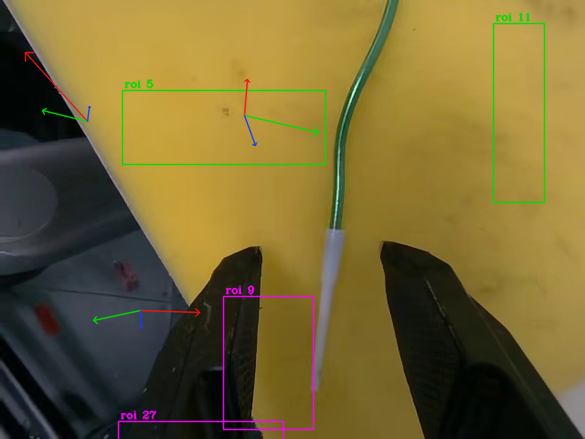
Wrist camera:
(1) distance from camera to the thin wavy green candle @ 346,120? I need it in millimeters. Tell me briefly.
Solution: About 104 mm.
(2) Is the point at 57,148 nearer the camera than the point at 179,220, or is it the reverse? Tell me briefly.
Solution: The point at 179,220, it seems.
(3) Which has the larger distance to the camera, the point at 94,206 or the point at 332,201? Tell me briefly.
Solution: My answer is the point at 94,206.
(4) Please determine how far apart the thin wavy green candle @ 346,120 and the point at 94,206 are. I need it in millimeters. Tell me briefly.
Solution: They're about 274 mm apart.
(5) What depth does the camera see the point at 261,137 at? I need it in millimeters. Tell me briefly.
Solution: Roughly 107 mm from the viewpoint.
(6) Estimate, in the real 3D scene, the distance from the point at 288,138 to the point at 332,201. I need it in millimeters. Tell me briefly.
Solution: Estimated: 23 mm.
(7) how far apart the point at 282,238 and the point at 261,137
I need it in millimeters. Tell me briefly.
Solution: About 31 mm apart.
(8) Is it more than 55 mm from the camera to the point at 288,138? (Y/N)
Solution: Y
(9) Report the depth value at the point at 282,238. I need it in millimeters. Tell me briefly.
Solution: Estimated at 105 mm.
